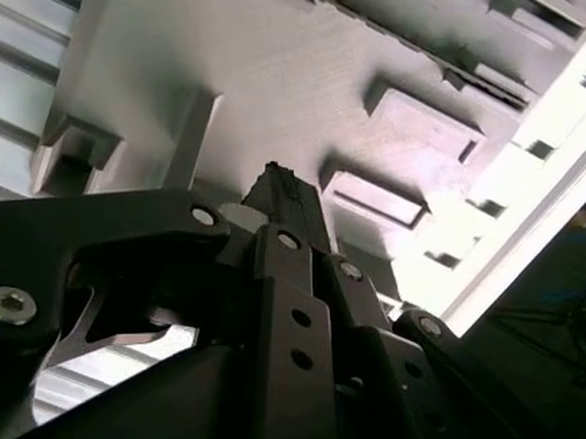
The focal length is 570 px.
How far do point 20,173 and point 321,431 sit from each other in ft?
0.925

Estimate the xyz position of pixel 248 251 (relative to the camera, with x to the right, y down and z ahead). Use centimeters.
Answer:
(-1.0, 0.7, 12.4)

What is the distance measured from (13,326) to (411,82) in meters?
0.246

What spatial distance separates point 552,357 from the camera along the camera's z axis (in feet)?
3.825

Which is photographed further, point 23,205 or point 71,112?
point 71,112

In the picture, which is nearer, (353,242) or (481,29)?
(481,29)

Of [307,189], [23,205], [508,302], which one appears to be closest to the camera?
[23,205]

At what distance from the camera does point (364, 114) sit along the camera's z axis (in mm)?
290

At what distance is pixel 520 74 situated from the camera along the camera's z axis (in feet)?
0.935

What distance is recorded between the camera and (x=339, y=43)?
0.272 m

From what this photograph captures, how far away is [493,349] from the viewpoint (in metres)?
1.380

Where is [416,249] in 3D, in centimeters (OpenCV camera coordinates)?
(7.0, 1.8, 33.3)

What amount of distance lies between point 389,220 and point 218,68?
118 mm

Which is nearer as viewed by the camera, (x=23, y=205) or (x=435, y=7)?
(x=23, y=205)

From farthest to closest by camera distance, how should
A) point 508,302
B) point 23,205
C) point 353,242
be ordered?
point 508,302, point 353,242, point 23,205

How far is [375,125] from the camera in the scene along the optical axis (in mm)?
293

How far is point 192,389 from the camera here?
0.259 feet

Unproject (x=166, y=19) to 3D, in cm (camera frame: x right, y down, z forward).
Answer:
(-5.9, -9.3, 26.3)

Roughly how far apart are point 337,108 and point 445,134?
0.054m

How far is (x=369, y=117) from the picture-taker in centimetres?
29.0

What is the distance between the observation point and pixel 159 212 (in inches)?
4.32

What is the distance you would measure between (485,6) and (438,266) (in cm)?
14.7

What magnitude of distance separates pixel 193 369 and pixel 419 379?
0.038 metres
